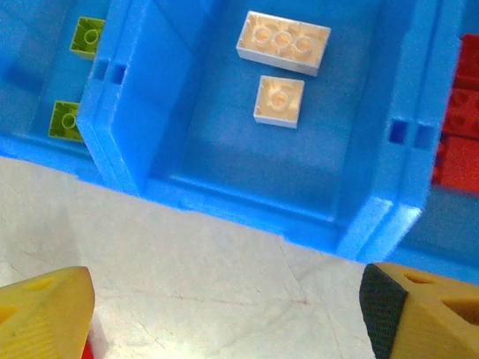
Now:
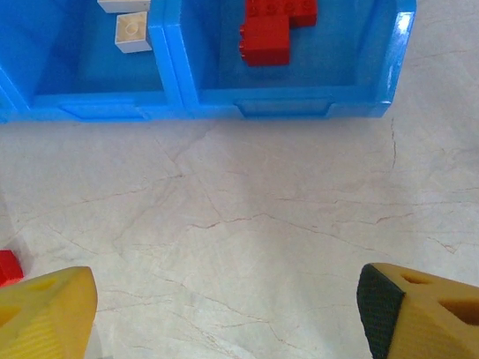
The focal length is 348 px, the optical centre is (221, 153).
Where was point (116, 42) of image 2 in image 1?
[256, 115]
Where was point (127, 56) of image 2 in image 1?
[259, 125]
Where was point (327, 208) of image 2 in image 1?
out of view
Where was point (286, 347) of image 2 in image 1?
out of view
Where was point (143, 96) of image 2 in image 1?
[300, 229]
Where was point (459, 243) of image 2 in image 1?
out of view
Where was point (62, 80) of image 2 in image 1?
[175, 145]
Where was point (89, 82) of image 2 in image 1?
[204, 146]
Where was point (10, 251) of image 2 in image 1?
hidden
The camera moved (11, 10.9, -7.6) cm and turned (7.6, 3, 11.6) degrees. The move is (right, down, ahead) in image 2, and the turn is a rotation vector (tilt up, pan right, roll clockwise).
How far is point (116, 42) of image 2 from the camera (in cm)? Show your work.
Same point in image 1: (256, 115)
Lens distortion: small
With the camera's turn undone = (256, 115) rotated by (-7.6, -3, -11.6) degrees = (234, 157)
Parallax in x = 234 - 116 = 118 px
Pixels from centre = 234 - 221 = 13 px
Depth = (focal length * move right - pixels from centre * move ahead) / parallax = (348 * 11 - 13 * (-7.6)) / 118 = (3828 - (-98.8)) / 118 = 3926.8 / 118 = 33.3 cm
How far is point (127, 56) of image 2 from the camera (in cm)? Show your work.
Same point in image 1: (259, 125)
Lens distortion: small
With the camera's turn undone = (259, 125) rotated by (-7.6, -3, -11.6) degrees = (239, 166)
Parallax in x = 239 - 127 = 112 px
Pixels from centre = 239 - 221 = 18 px
Depth = (focal length * move right - pixels from centre * move ahead) / parallax = (348 * 11 - 18 * (-7.6)) / 112 = (3828 - (-136.8)) / 112 = 3964.8 / 112 = 35.4 cm
